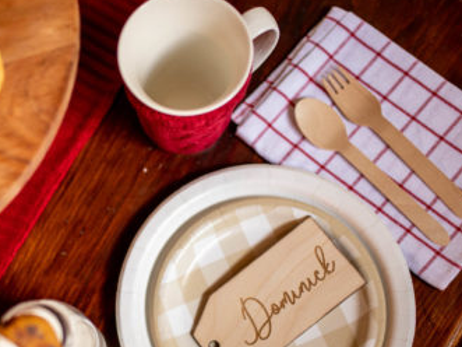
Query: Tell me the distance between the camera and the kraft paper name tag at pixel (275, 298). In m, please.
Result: about 0.557 m
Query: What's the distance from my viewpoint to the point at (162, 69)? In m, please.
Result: about 0.581 m
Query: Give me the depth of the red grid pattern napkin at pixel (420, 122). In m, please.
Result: about 0.593 m
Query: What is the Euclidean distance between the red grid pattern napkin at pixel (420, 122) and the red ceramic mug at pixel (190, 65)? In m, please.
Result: about 0.185 m
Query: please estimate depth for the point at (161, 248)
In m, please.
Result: about 0.570 m
